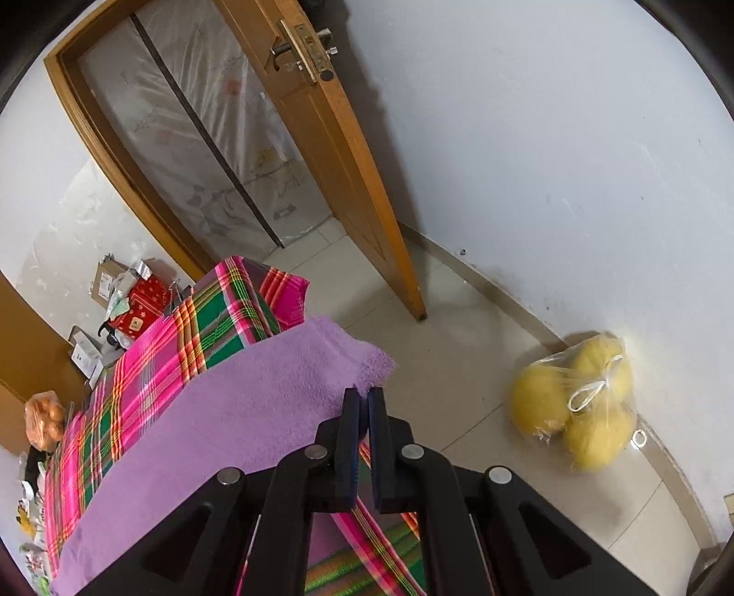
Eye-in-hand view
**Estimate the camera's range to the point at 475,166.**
around 59.1 cm

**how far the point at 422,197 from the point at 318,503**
around 104.1 cm

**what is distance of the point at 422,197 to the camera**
around 94.5 cm

